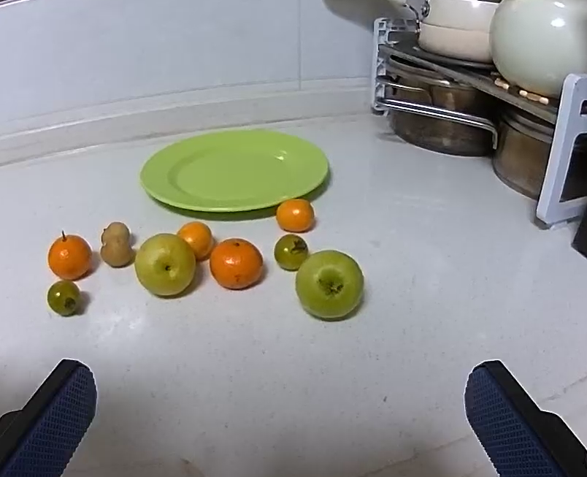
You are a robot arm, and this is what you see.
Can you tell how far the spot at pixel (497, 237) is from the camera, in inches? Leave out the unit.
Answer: 16.8
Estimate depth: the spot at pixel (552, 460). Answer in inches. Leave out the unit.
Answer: 2.7
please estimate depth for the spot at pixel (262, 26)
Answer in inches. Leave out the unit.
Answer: 25.1
